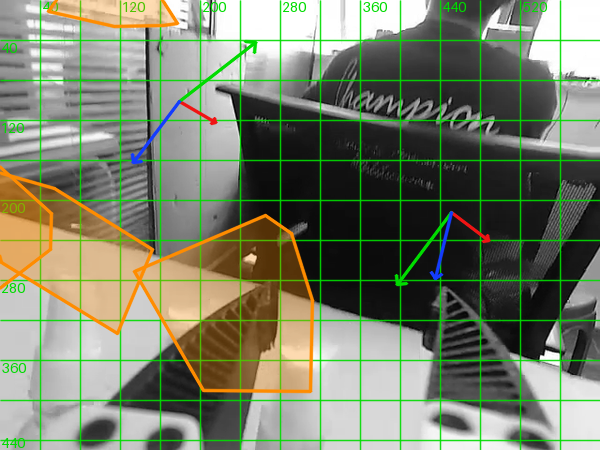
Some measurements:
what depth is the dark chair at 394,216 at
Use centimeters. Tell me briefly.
Roughly 54.5 cm from the viewpoint.
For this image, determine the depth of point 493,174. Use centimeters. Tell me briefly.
44.7 cm.
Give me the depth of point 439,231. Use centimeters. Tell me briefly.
About 53.4 cm from the camera.
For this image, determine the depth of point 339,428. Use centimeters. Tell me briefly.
The depth is 28.8 cm.
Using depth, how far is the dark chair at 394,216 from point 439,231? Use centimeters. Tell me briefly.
Around 5.9 cm, point to point.
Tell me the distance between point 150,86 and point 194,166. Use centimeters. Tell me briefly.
Around 28.0 cm.
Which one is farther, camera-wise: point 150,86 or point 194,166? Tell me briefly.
That's point 194,166.
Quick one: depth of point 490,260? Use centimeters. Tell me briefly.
It's roughly 54.2 cm from the lens.
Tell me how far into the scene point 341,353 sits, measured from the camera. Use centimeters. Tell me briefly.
The camera is 35.1 cm from point 341,353.
